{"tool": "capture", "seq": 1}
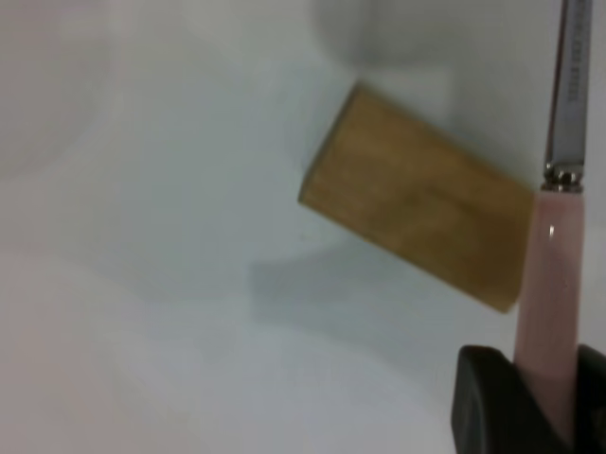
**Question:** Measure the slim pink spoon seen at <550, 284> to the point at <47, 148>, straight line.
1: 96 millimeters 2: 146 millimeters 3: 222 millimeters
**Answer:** 2

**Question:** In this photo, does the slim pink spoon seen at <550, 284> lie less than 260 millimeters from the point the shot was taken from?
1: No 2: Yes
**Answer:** 2

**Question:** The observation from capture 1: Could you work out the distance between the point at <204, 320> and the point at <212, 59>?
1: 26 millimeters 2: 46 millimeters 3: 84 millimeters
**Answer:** 3

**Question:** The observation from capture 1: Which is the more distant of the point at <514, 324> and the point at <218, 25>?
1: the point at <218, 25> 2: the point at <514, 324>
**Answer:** 2

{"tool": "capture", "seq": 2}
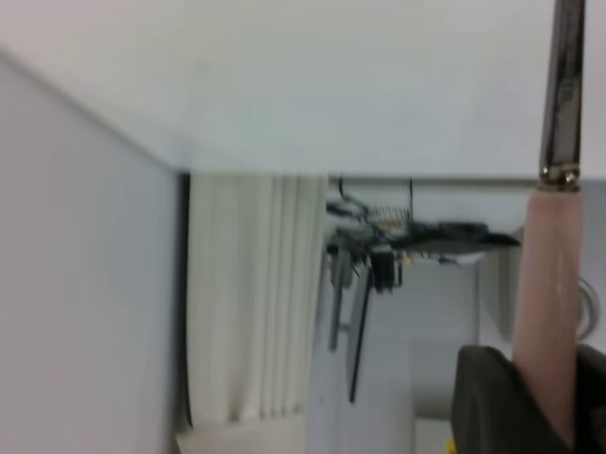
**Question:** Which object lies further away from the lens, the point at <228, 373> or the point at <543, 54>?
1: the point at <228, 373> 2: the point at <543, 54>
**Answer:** 1

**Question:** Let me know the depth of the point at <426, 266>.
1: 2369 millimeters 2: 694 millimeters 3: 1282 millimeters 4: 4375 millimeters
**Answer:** 1

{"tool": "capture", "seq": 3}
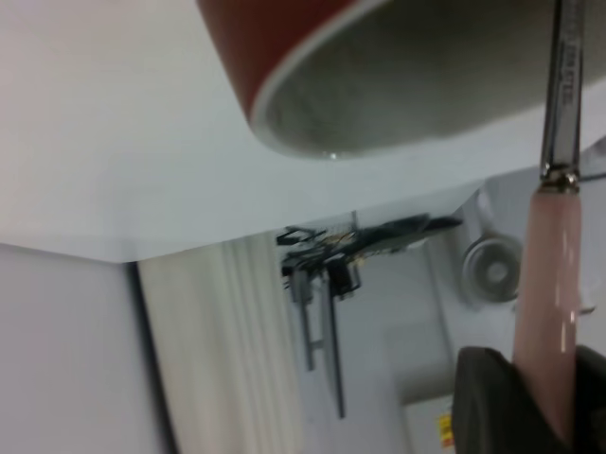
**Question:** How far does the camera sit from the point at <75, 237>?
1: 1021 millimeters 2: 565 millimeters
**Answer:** 2

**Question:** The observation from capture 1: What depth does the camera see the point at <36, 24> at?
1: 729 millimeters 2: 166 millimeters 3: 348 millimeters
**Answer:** 2

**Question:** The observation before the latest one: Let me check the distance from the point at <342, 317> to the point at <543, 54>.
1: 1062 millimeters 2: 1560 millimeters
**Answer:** 2

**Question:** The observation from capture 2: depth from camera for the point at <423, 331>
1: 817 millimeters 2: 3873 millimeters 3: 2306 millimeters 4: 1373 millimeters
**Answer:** 3

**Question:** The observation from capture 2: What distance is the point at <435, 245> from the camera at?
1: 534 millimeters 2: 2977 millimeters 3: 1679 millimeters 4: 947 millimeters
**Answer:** 3

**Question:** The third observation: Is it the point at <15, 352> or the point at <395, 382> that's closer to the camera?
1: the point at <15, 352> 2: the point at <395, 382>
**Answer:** 1

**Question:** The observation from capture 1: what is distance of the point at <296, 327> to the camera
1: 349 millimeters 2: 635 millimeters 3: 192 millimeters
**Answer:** 3

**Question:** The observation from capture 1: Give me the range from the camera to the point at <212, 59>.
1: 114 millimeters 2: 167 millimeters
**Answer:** 2

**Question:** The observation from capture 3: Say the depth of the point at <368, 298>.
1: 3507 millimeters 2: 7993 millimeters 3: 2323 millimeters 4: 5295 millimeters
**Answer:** 3

